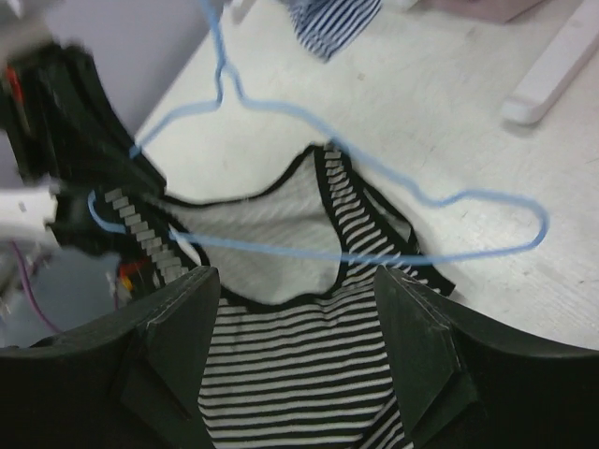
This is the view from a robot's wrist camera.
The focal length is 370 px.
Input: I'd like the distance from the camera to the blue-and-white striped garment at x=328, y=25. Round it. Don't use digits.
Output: nineteen inches
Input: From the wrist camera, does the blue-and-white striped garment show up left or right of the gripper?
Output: right
